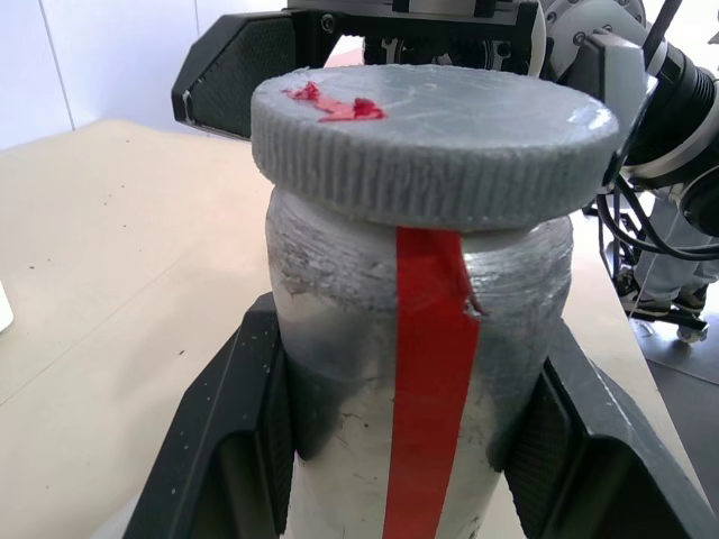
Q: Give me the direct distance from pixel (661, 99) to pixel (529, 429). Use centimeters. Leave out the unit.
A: 22.1
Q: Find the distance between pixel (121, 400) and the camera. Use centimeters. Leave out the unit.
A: 24.3
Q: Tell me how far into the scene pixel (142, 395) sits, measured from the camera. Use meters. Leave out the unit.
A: 0.247
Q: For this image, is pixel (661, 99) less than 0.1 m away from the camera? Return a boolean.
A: false
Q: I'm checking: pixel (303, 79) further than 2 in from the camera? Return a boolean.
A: true
